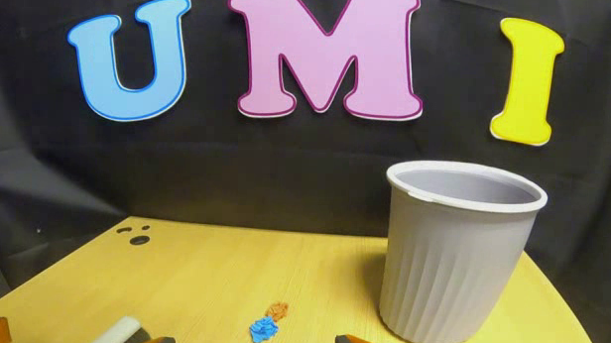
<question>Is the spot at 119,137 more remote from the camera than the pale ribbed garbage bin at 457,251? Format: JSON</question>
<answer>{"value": true}</answer>
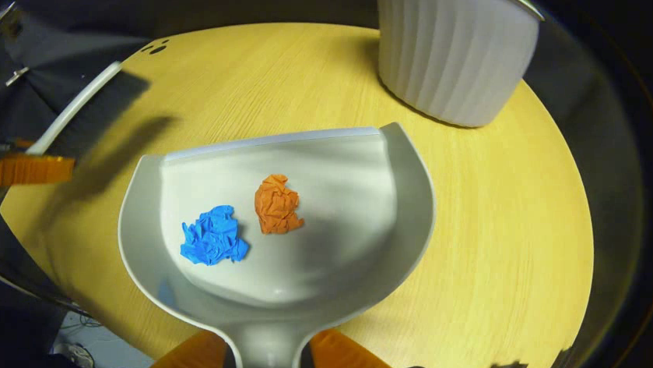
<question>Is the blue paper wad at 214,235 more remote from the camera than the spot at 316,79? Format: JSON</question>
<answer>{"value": false}</answer>
